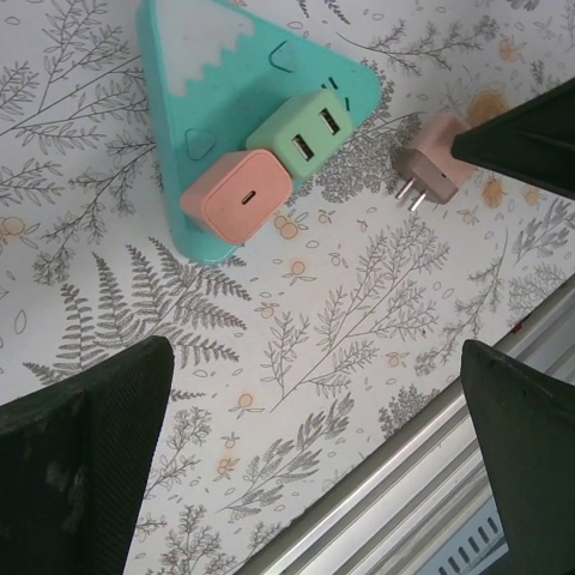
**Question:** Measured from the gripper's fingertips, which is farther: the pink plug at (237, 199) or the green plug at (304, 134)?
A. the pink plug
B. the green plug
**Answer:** B

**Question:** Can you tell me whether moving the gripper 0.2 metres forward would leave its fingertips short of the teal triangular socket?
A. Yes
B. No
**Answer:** B

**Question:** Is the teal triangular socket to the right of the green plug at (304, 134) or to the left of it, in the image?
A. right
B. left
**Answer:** B

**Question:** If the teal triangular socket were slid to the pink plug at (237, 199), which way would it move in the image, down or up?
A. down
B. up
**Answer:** A

